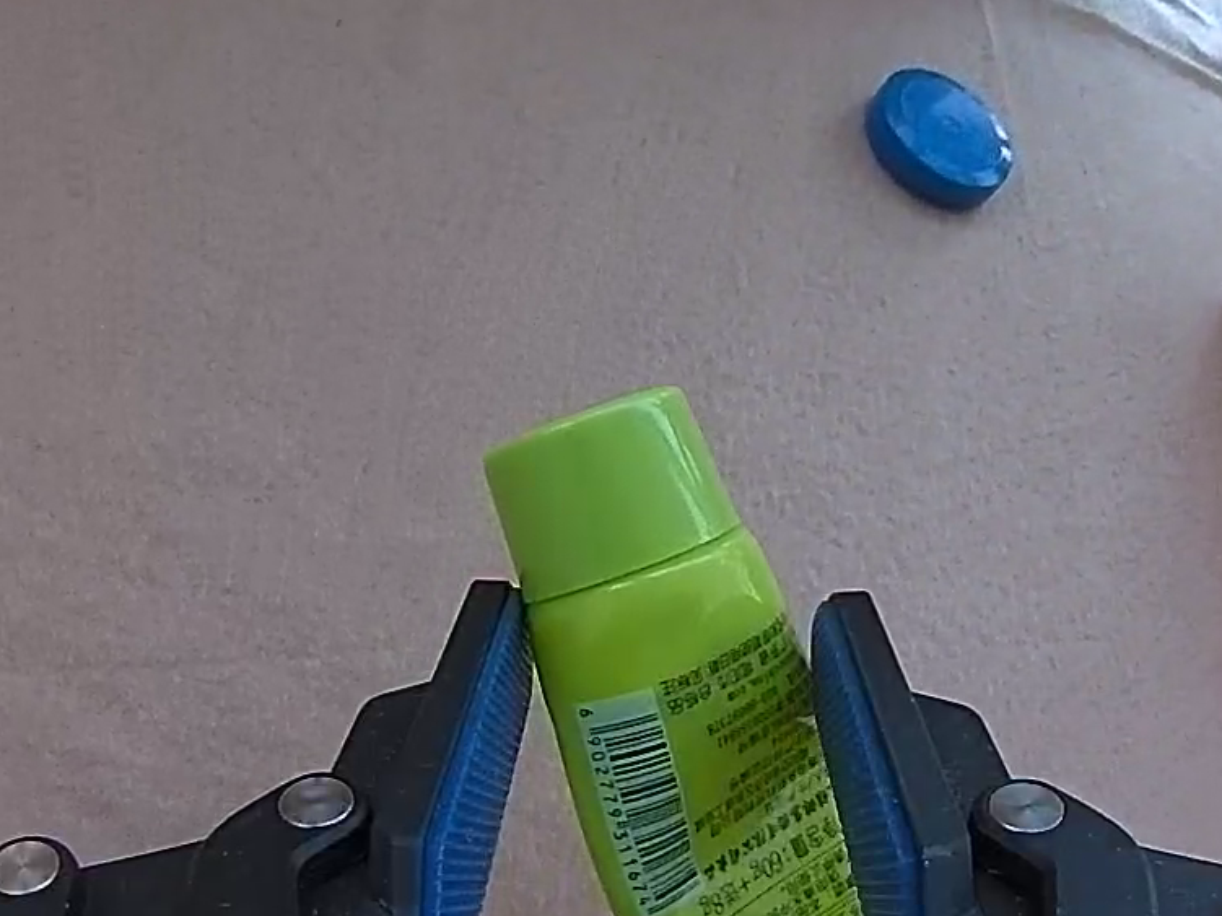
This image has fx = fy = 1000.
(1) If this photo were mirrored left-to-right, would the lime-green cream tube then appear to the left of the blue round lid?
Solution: no
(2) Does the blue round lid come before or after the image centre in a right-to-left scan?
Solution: before
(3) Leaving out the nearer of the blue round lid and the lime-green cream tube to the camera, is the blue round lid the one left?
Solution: yes
